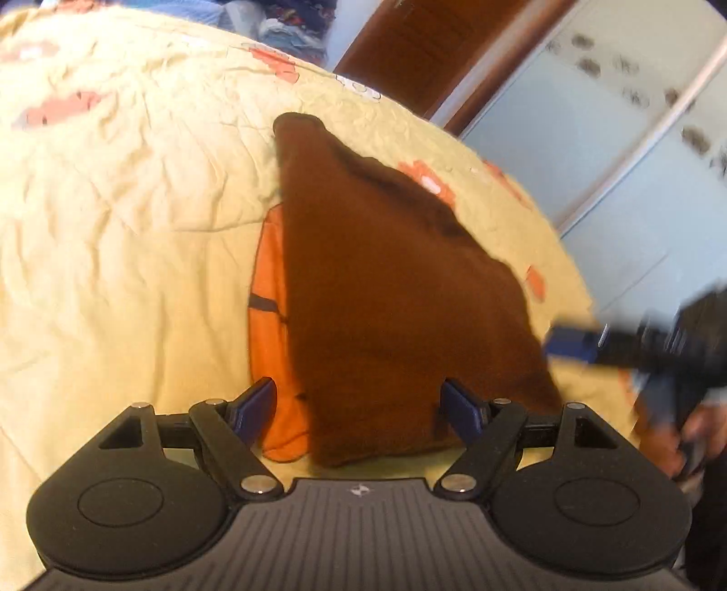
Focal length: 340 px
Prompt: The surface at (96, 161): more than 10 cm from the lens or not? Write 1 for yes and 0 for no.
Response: 1

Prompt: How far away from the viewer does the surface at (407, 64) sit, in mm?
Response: I'd say 2103 mm.

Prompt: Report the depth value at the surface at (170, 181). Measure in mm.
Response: 190 mm, roughly.

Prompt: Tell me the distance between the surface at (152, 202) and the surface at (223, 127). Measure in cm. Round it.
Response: Looks like 13 cm.

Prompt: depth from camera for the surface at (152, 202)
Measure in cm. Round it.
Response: Its depth is about 17 cm.

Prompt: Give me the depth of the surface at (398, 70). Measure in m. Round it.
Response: Its depth is about 2.13 m.

